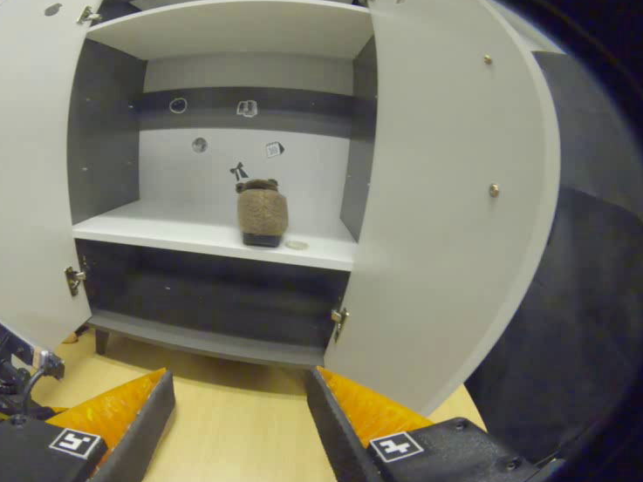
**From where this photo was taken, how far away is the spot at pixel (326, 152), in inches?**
That's 23.3 in.

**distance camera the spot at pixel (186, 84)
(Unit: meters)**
About 0.506 m.

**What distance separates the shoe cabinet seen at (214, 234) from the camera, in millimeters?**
Approximately 401 mm.

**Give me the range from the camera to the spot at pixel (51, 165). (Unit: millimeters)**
The spot at pixel (51, 165) sits about 263 mm away.

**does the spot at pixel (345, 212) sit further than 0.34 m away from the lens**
Yes.

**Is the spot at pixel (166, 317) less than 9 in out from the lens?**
No.

